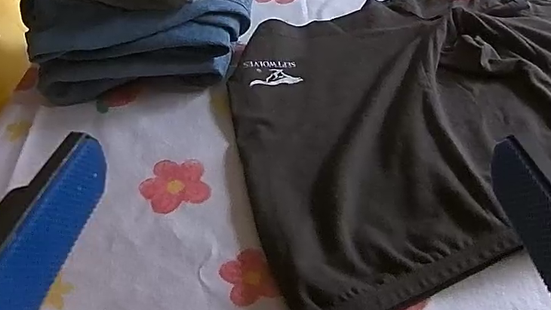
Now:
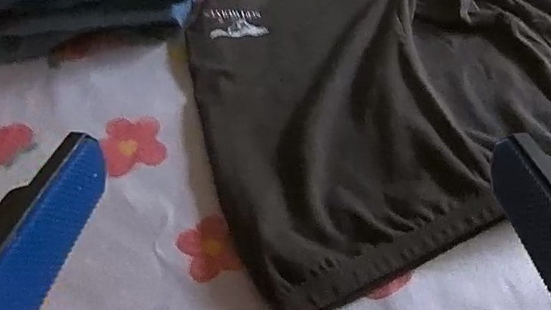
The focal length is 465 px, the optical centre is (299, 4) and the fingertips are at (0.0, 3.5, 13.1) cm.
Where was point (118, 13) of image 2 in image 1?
[163, 64]
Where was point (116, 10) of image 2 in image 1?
[162, 60]
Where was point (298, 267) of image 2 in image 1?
[328, 294]
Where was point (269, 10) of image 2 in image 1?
[303, 60]
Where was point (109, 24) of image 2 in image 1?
[154, 73]
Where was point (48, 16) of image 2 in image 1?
[97, 65]
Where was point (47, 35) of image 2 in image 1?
[96, 81]
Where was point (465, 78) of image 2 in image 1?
[484, 125]
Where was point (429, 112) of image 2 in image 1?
[449, 157]
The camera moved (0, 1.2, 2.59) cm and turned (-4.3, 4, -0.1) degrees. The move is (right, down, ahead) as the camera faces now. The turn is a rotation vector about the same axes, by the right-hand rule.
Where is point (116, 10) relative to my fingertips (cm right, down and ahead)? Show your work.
Match in image 1: (162, 60)
Lens distortion: too large to triangulate
Depth ~ 28.7 cm
Right of the camera ~ -11.9 cm
Down from the camera ~ 0.4 cm
Offset = (right, down, depth) - fingertips = (-11.9, 0.4, 28.7) - (0.0, 3.5, 13.1) = (-11.9, -3.1, 15.6) cm
Would closing now pinch that exact spot? no
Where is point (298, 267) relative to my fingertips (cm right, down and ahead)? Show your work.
Match in image 1: (328, 294)
Lens distortion: too large to triangulate
Depth ~ 16.4 cm
Right of the camera ~ 0.0 cm
Down from the camera ~ 10.5 cm
Offset = (right, down, depth) - fingertips = (0.0, 10.5, 16.4) - (0.0, 3.5, 13.1) = (0.0, 7.0, 3.3) cm
Would closing now pinch that exact spot? no
